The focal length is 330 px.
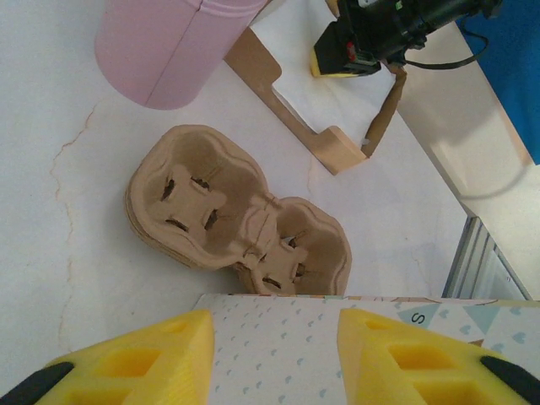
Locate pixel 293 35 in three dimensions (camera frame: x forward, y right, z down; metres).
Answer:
(0.416, 0.029, -0.211)

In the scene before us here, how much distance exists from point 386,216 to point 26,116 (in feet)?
1.427

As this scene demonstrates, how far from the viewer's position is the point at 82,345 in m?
0.243

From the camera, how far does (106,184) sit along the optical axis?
27.9 cm

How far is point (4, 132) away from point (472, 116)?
2.029ft

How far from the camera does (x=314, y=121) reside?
40.7 cm

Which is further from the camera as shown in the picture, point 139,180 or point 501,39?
point 501,39

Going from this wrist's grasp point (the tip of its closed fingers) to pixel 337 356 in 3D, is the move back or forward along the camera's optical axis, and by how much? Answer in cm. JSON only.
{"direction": "forward", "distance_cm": 4.3}

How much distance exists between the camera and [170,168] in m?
0.263

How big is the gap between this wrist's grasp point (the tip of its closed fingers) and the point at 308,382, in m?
0.060

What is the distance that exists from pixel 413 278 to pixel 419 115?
295 mm

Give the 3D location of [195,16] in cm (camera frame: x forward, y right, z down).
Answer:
(21.4, -4.9, -12.1)

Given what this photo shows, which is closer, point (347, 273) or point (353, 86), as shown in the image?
point (347, 273)

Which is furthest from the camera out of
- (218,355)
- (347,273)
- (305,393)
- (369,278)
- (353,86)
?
(353,86)

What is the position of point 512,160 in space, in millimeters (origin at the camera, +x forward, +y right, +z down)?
(550, 406, -69)

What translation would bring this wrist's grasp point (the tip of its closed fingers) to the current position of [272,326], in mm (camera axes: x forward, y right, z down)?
(91, 0, 34)

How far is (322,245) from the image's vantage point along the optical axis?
34.4 cm

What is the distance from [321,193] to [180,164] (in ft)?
0.636

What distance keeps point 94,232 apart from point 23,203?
0.173 ft

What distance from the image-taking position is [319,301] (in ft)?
0.569

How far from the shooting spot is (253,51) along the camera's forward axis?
0.354m

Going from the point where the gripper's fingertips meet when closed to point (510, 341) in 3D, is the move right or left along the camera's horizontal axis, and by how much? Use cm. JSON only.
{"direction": "right", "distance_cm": 6.7}

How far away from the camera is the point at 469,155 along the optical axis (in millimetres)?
587

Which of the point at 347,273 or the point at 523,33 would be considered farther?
the point at 523,33

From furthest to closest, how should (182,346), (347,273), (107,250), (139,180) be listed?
(347,273) > (107,250) > (139,180) > (182,346)

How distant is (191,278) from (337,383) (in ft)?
0.655

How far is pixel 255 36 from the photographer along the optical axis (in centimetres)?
34.0
